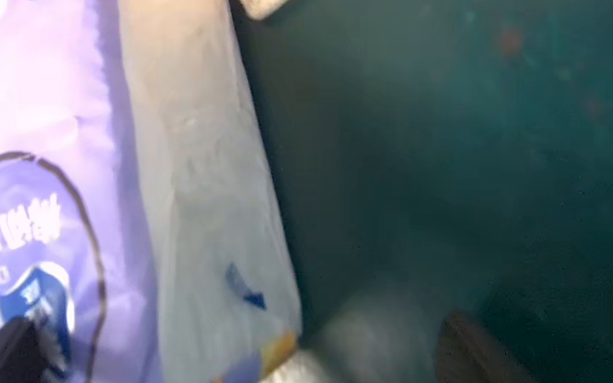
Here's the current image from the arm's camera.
pixel 603,220 depth:
106 millimetres.
pixel 232,311 depth estimate:
105 millimetres.
3D distance between pixel 173,110 and pixel 424,39:
62 millimetres.
pixel 173,110 observed depth:
102 millimetres.
